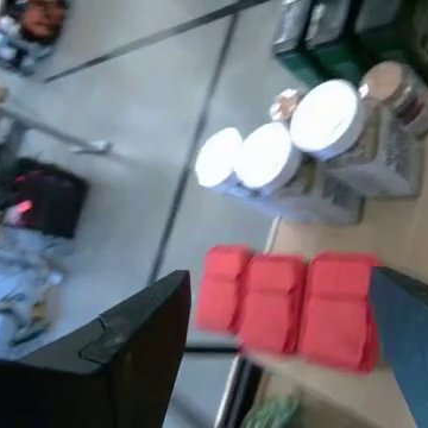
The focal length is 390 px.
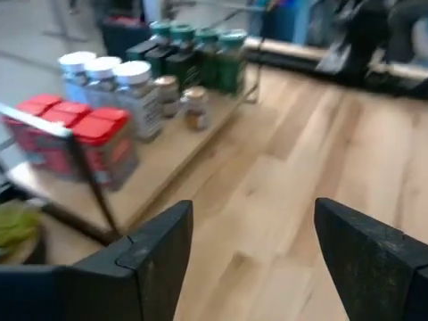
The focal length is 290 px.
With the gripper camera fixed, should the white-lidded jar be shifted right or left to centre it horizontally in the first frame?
left
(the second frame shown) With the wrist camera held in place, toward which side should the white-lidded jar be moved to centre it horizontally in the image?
right
